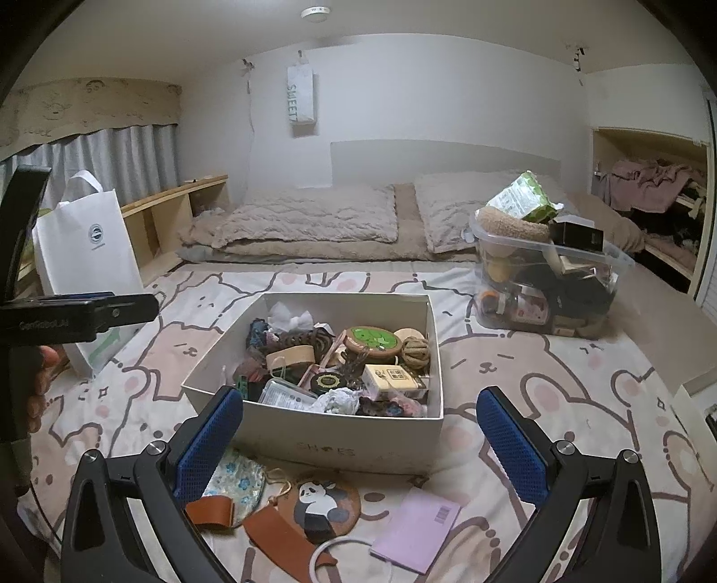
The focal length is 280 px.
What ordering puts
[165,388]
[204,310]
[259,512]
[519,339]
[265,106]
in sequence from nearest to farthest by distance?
[259,512] < [165,388] < [519,339] < [204,310] < [265,106]

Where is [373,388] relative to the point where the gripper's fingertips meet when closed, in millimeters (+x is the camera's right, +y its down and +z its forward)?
(15, 64, 209)

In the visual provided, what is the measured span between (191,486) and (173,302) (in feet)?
2.624

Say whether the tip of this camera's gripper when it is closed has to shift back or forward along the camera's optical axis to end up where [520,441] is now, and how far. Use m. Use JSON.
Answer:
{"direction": "back", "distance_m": 0.059}

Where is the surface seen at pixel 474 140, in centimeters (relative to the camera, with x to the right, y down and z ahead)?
(52.0, -77.3, 102.5)

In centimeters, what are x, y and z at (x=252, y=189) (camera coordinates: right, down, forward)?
(-54.9, -60.5, 123.4)

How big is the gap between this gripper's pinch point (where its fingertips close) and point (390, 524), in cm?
22.5

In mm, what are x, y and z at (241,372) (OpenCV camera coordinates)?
(-177, 95, 373)

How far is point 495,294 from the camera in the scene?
53.3 centimetres

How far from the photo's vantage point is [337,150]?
43.88 inches

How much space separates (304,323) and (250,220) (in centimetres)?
59.5

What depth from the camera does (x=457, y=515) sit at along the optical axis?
23.0cm

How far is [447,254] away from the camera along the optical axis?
34.02 inches

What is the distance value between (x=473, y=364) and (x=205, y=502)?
0.464 m

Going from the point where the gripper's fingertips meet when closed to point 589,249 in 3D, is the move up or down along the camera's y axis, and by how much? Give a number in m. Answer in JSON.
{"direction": "up", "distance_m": 0.152}

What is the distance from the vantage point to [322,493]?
26.7 cm

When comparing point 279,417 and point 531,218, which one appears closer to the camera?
point 279,417

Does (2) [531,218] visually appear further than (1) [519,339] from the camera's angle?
No

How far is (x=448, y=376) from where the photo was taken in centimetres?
43.5

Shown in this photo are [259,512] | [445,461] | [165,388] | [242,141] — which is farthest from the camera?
[242,141]

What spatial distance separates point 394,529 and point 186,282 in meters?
0.883

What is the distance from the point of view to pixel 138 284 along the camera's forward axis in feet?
1.815

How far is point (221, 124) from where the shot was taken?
1045 millimetres

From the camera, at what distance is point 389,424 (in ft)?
0.793

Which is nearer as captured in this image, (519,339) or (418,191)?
(519,339)

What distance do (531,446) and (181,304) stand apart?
2.725 feet

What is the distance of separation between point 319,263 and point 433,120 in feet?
2.750
